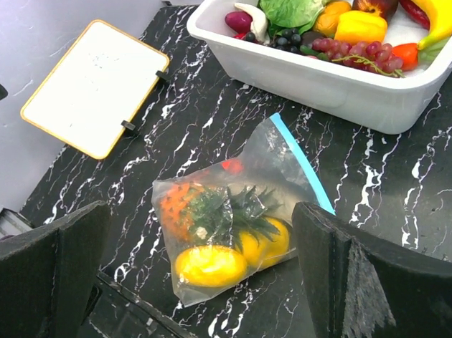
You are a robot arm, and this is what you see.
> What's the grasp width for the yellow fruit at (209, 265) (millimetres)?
Around 51 mm
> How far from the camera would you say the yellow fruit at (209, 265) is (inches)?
Around 15.5 in
